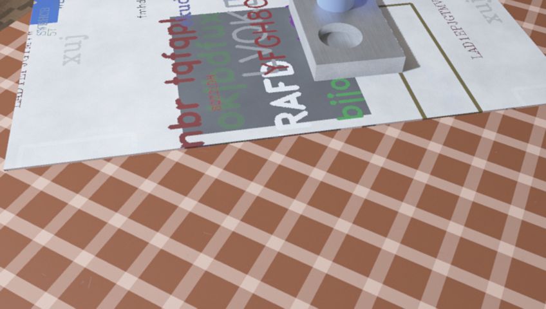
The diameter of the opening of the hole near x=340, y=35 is 0.038 m.
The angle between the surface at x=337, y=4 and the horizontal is 90 degrees.
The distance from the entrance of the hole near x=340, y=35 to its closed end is 0.009 m.
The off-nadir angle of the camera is 43 degrees.
